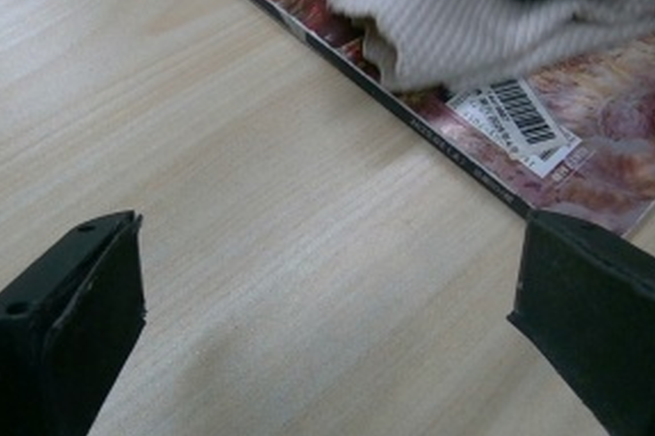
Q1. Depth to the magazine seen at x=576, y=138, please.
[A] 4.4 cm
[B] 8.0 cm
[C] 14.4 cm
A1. [C] 14.4 cm

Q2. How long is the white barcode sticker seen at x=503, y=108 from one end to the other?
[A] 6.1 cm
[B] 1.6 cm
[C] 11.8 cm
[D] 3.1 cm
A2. [D] 3.1 cm

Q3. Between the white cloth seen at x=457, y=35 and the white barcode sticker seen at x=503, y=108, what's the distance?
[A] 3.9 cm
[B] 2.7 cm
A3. [B] 2.7 cm

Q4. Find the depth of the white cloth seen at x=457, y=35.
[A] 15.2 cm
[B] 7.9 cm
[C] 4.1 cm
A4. [A] 15.2 cm

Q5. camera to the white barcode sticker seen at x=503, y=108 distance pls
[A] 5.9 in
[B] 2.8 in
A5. [A] 5.9 in

